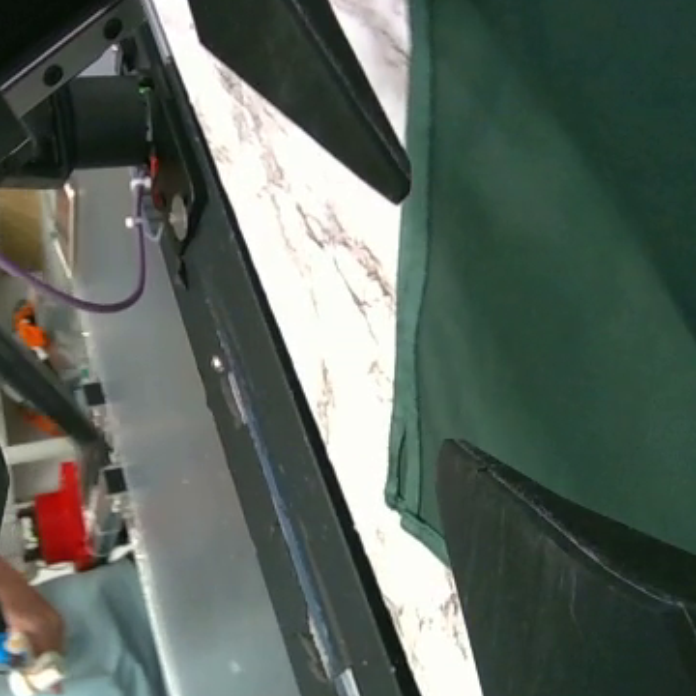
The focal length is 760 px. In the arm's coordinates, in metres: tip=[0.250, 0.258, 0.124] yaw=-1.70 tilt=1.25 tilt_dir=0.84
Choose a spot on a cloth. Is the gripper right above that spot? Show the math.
Cloth: at (633, 271)
Where the gripper would land: (624, 385)
Error right in the picture: about -0.002 m
Error up in the picture: about 0.029 m
Picture right, in the arm's axes = (cos(yaw), sin(yaw)) = (cos(-1.70), sin(-1.70)) = (-0.129, -0.992)
Picture up, in the arm's axes = (-sin(yaw), cos(yaw)) = (0.992, -0.129)
Move = error right * picture right + error up * picture up = -0.002 * (-0.129, -0.992) + 0.029 * (0.992, -0.129) = (0.029, -0.002) m
Target = tip + move = (0.250, 0.258) + (0.029, -0.002) = (0.279, 0.256) m
Distance to move = sqrt(0.029^2 + (-0.002)^2) = 0.029 m
Lined up (within 0.02 m)? 0.029 >= 0.02, so no
